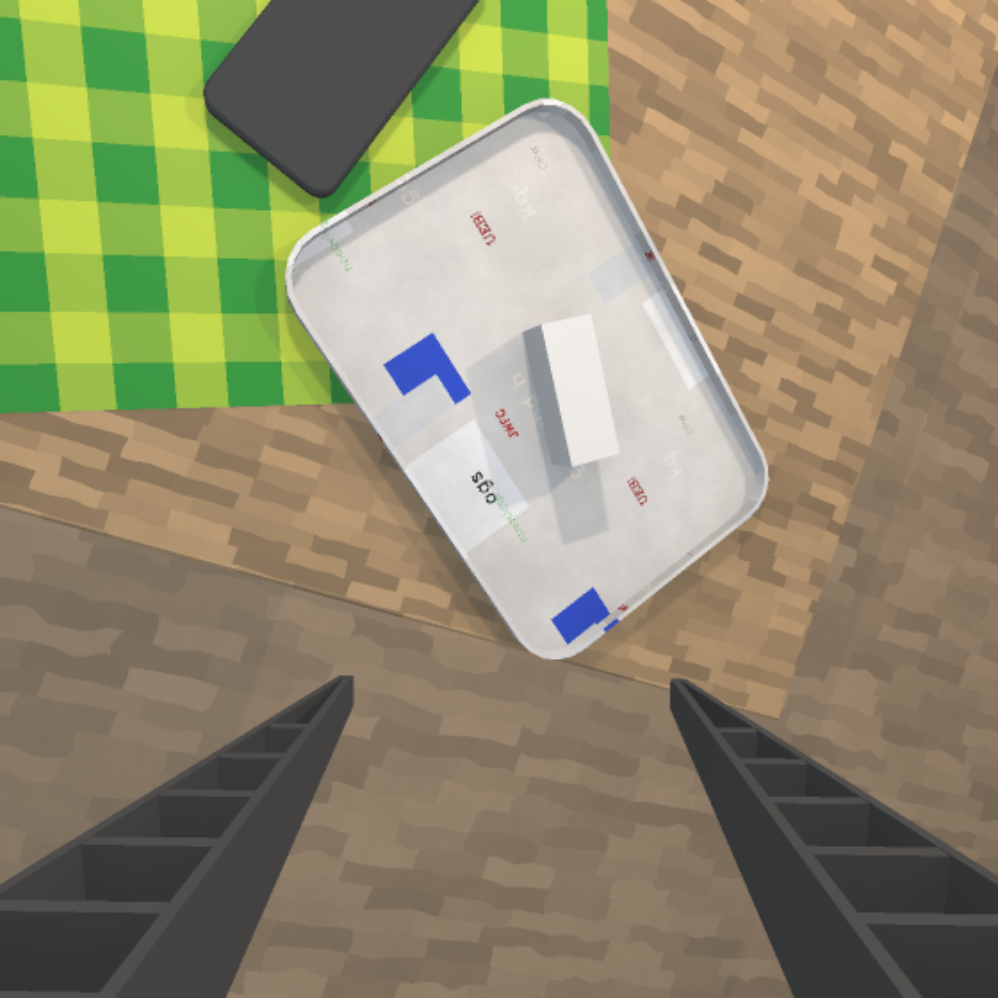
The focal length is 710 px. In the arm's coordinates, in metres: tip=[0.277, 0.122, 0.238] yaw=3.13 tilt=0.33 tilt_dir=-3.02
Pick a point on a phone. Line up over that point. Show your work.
Phone: at (327, 79)
Where the gripper would land: (361, 526)
Offset right in the image ≈ -0.016 m
Offset up in the image ≈ 0.232 m
Image right, in the arm's axes = (cos(yaw), sin(yaw)) = (cos(3.13), sin(3.13)) = (-1.000, 0.012)
Image up, in the arm's axes = (-sin(yaw), cos(yaw)) = (-0.012, -1.000)
Move = offset right × image right + offset up × image up = -0.016 × (-1.000, 0.012) + 0.232 × (-0.012, -1.000) = (0.013, -0.232) m
Goal = tip + move = (0.277, 0.122) + (0.013, -0.232) = (0.290, -0.110) m
Distance to move = √(0.013² + (-0.232)²) = 0.232 m
Lined up to begin with (within 0.02 m)? 0.232 ≥ 0.02, so no
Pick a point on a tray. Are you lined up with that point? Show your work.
Tray: at (464, 385)
Where the gripper would land: (361, 526)
Offset right in the image ≈ 0.058 m
Offset up in the image ≈ 0.080 m
Image right, in the arm's axes = (cos(yaw), sin(yaw)) = (cos(3.13), sin(3.13)) = (-1.000, 0.012)
Image up, in the arm's axes = (-sin(yaw), cos(yaw)) = (-0.012, -1.000)
Move = offset right × image right + offset up × image up = 0.058 × (-1.000, 0.012) + 0.080 × (-0.012, -1.000) = (-0.059, -0.079) m
Goal = tip + move = (0.277, 0.122) + (-0.059, -0.079) = (0.218, 0.043) m
Distance to move = √((-0.059)² + (-0.079)²) = 0.099 m
Lined up (within 0.02 m)? 0.099 ≥ 0.02, so no
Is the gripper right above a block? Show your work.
Block: at (571, 391)
Where the gripper would land: (361, 526)
Offset right in the image ≈ 0.111 m
Offset up in the image ≈ 0.075 m
Image right, in the arm's axes = (cos(yaw), sin(yaw)) = (cos(3.13), sin(3.13)) = (-1.000, 0.012)
Image up, in the arm's axes = (-sin(yaw), cos(yaw)) = (-0.012, -1.000)
Move = offset right × image right + offset up × image up = 0.111 × (-1.000, 0.012) + 0.075 × (-0.012, -1.000) = (-0.112, -0.074) m
Goal = tip + move = (0.277, 0.122) + (-0.112, -0.074) = (0.165, 0.048) m
Distance to move = √((-0.112)² + (-0.074)²) = 0.134 m
Lined up (within 0.02 m)? 0.134 ≥ 0.02, so no
